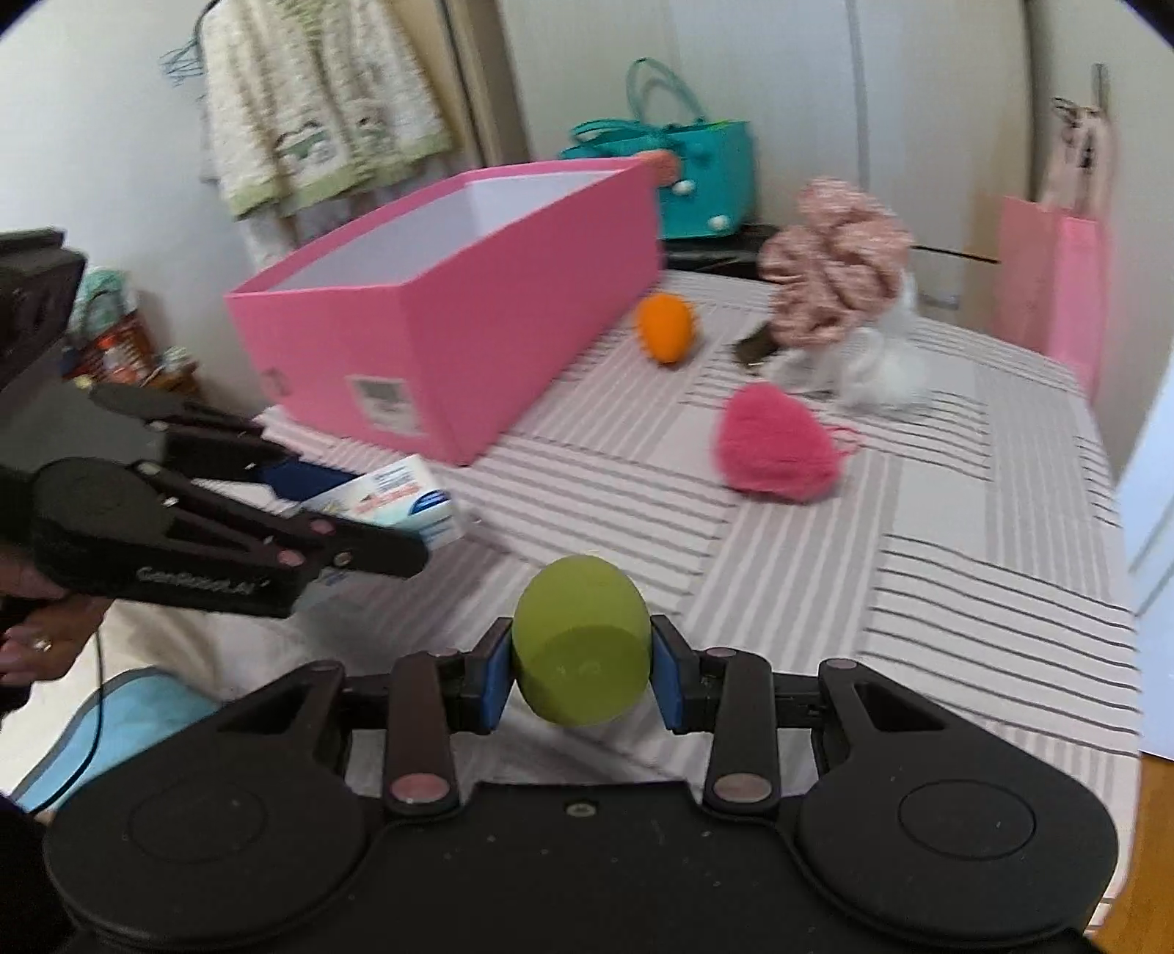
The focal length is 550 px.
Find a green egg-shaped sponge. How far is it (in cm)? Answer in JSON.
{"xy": [580, 649], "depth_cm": 12.2}
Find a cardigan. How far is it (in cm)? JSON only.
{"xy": [315, 109], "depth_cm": 83.9}
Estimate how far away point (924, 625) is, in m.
0.18
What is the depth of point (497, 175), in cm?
45.2
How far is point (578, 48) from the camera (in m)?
0.81
